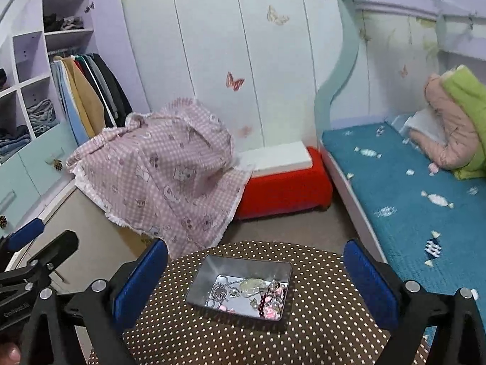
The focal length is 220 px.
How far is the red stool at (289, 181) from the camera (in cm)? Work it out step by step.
Actual size: about 50.2 cm
Edges: (245, 187), (328, 176)
Size in pixels = sqrt((328 - 245)^2 + (187 - 176)^2) = 84 px
Depth = focal length * actual size / size in pixels = 220 * 50.2 / 84 = 131.5 cm
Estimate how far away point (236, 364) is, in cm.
23.3
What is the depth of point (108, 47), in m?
1.04
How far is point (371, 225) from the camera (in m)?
0.76
